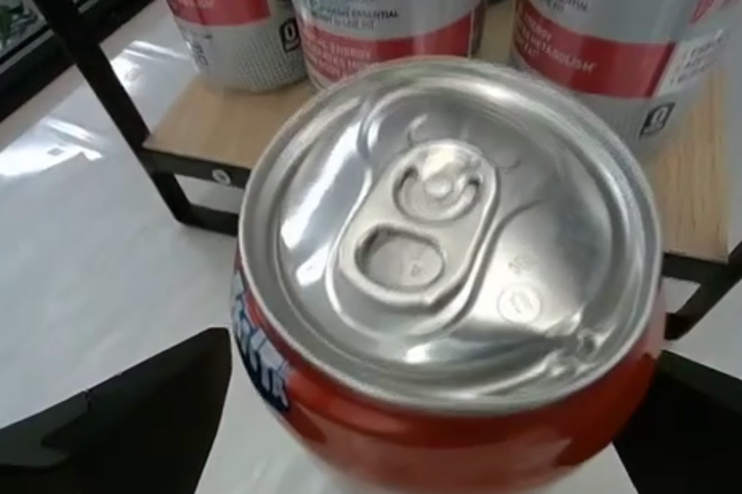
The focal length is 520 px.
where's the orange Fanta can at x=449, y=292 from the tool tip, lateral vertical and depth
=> Right 0.1 centimeters, then up 2.9 centimeters, then back 3.8 centimeters.
